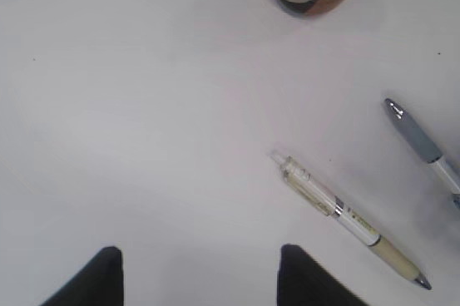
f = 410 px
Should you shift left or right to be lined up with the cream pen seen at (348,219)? Right.
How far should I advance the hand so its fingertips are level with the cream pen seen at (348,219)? ~15.1cm.
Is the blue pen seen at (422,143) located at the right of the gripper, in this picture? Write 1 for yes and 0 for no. 1
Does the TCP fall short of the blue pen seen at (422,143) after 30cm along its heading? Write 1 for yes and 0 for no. 0
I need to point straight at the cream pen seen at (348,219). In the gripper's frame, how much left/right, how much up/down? Right: 10.3cm; down: 6.2cm.
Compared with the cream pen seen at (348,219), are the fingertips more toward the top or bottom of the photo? Bottom.
